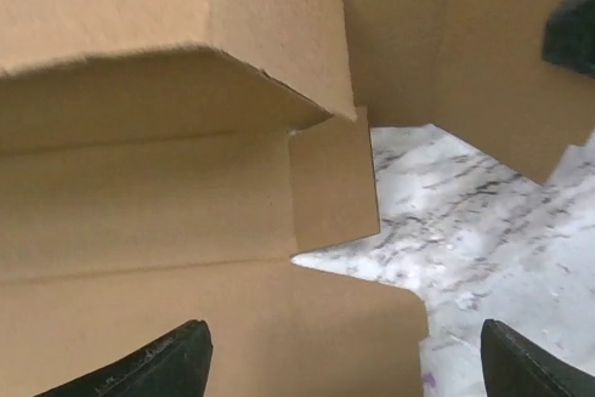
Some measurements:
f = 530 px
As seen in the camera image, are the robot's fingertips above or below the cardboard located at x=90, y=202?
The robot's fingertips appear below the cardboard located at x=90, y=202 in the camera image.

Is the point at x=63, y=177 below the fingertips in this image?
No.

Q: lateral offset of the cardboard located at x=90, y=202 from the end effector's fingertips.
It's 9.7cm to the left.

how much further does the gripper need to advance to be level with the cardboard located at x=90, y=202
I'd say 6.4cm.

